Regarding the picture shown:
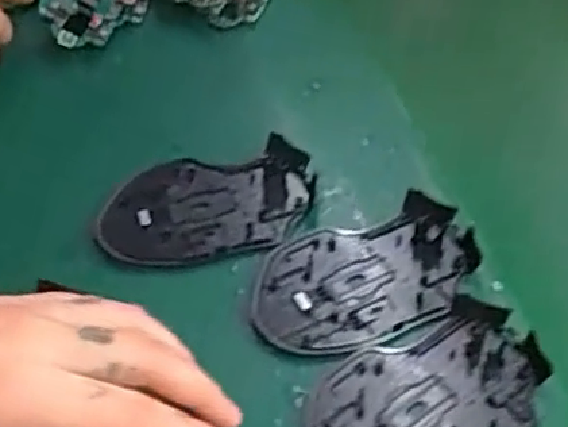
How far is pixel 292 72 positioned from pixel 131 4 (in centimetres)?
11.7

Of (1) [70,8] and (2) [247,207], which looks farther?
(1) [70,8]

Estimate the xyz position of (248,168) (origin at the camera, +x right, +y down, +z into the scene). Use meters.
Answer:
(-0.019, -0.026, 0.461)

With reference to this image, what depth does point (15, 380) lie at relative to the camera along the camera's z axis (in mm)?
279

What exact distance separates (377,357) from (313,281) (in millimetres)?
54

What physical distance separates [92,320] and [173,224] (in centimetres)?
12.8

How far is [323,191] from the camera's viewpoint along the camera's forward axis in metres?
0.447

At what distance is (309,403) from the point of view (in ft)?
1.172

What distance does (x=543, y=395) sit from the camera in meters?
0.353

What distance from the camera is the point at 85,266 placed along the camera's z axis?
1.349 ft

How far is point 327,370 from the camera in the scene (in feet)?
1.210

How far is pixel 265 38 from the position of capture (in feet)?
1.845

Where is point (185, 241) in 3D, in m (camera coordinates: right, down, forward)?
(-0.051, 0.015, 0.424)

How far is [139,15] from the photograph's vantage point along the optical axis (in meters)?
0.559

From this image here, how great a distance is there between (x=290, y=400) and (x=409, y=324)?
0.068 meters

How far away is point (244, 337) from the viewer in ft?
1.263

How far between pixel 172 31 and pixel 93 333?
31.5cm

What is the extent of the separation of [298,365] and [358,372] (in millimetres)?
28

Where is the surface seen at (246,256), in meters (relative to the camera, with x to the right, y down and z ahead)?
(-0.019, 0.022, 0.417)
